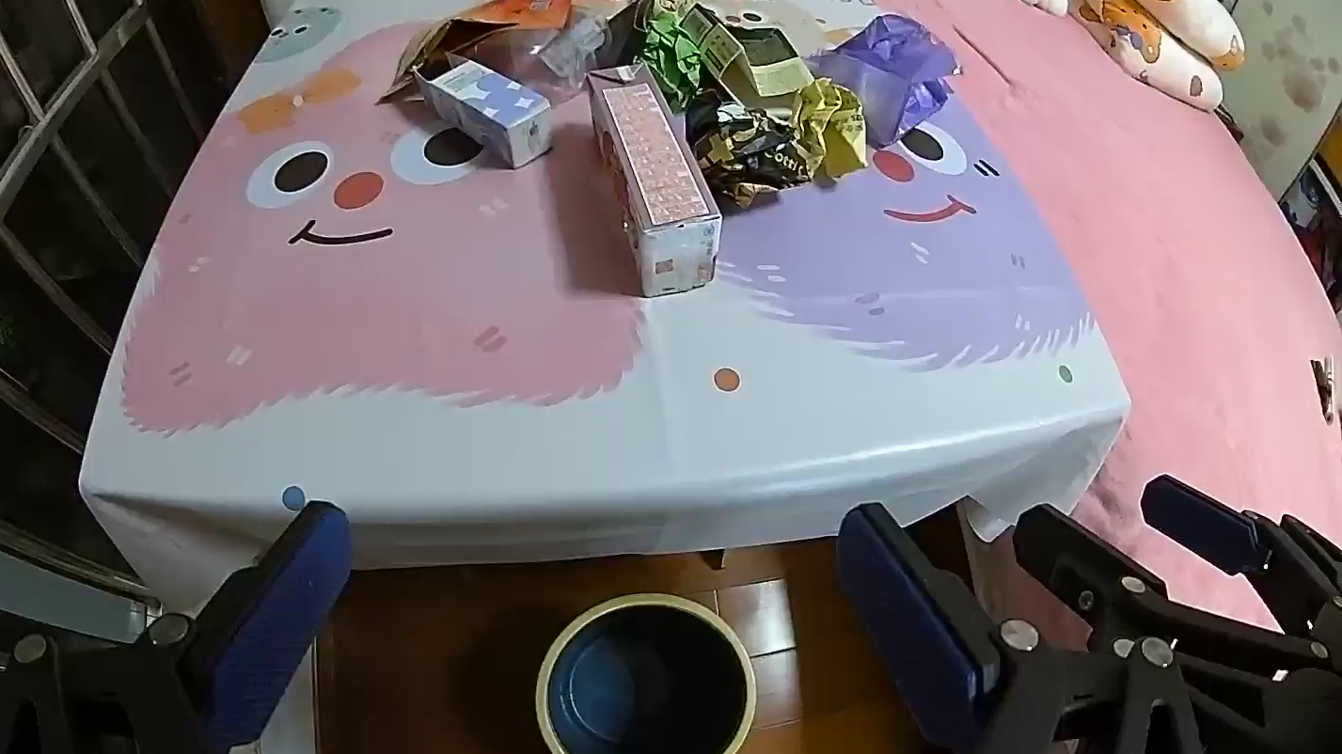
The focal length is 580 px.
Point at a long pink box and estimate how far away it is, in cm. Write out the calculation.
Location: (655, 179)
Edge pixels: (618, 188), (696, 166)
Apparent span = √((696 - 618)² + (188 - 166)²) = 81 px
Actual span ≈ 4.0 cm
Depth = focal length · actual span / apparent span = 580 · 4.0 / 81 = 28.6 cm
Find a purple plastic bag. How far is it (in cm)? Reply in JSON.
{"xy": [891, 70], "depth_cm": 33.7}
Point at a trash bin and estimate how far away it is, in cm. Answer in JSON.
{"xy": [646, 691], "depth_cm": 73.0}
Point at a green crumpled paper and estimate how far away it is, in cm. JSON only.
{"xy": [670, 52], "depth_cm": 35.8}
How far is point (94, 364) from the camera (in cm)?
44.4
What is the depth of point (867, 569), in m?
0.095
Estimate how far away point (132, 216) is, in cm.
50.8
